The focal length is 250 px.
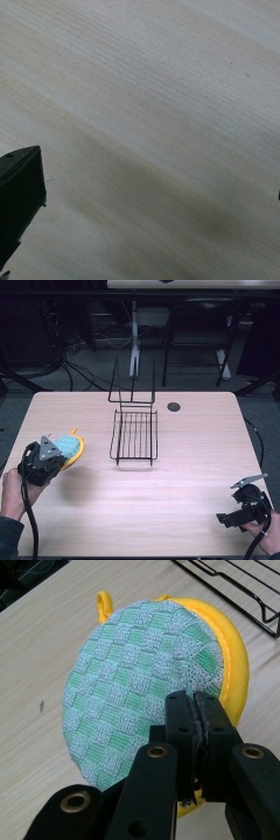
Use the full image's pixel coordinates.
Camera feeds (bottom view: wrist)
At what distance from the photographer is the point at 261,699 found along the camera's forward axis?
222mm

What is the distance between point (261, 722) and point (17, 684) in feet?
0.99

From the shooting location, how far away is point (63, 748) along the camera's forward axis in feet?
0.92

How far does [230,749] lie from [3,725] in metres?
0.32

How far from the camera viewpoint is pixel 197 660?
113 mm

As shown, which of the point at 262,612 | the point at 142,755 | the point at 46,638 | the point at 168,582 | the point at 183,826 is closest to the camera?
the point at 142,755

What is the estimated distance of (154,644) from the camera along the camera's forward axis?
0.13 meters

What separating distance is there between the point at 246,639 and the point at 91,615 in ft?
0.69

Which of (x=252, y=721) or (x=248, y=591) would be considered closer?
(x=252, y=721)

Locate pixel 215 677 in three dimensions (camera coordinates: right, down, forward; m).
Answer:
(0.036, -0.011, 0.116)

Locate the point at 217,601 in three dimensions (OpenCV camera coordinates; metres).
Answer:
(0.091, -0.115, 0.287)

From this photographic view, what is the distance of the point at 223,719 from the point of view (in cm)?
8.3

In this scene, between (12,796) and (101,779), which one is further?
(12,796)

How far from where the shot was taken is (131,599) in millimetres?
339

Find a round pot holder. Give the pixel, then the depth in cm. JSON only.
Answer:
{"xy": [142, 682], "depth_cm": 12.8}

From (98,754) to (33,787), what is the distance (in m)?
0.18

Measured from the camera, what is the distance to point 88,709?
148mm

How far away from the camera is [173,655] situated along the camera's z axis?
121mm
